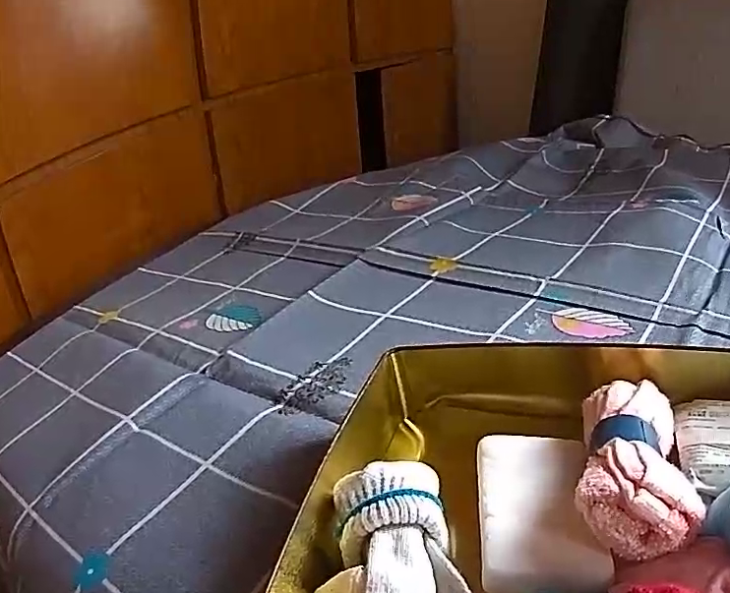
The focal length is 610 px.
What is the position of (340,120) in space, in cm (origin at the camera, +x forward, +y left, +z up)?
(119.8, 6.2, 35.6)

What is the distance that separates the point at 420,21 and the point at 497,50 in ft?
0.703

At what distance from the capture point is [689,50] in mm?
915

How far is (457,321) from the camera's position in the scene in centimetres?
49.3

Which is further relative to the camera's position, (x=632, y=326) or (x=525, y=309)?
(x=525, y=309)

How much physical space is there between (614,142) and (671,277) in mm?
565

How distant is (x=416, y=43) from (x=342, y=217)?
75.8 cm

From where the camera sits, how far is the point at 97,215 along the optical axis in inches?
32.58

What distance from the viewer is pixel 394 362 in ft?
1.214

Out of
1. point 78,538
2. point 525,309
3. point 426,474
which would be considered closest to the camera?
point 426,474

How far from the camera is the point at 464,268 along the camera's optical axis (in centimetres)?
57.9

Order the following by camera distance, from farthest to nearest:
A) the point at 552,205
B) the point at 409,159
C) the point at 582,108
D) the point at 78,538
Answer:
1. the point at 409,159
2. the point at 582,108
3. the point at 552,205
4. the point at 78,538

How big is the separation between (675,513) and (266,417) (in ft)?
0.940

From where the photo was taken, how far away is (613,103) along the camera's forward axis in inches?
41.40

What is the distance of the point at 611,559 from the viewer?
0.728ft

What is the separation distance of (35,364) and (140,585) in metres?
0.374

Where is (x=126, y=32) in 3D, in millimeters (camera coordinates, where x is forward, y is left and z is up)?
(795, 373, 400)

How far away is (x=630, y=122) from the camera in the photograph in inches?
39.51

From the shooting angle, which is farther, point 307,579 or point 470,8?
point 470,8

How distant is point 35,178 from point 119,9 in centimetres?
26.4

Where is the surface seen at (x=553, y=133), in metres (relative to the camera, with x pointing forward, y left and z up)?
(1.098, -0.341, 0.324)

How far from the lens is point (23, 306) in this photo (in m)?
0.742

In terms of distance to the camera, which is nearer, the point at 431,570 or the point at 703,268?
the point at 431,570
